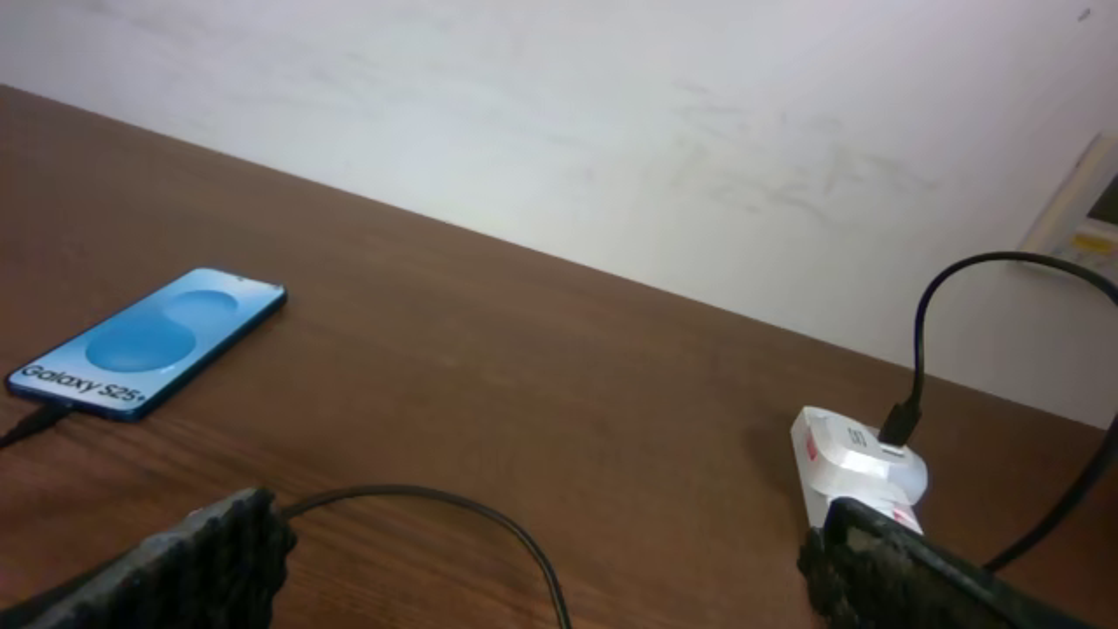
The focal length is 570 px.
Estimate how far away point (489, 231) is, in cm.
64.5
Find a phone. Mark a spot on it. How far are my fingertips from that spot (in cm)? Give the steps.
Where the fingertips would meet: at (552, 521), depth: about 9.5 cm
Phone: at (130, 360), depth: about 33.1 cm
Ahead = object depth - fingertip depth = 33.1 - 9.5 = 23.6 cm
Right of the fingertips: about -24.9 cm
Down from the fingertips: about -0.7 cm
Total distance = sqrt(ahead^2 + right^2 + down^2) = sqrt(23.6^2 + (-24.9)^2 + (-0.7)^2) = 34.3 cm
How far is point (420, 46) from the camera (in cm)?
57.5
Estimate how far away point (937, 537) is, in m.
0.38
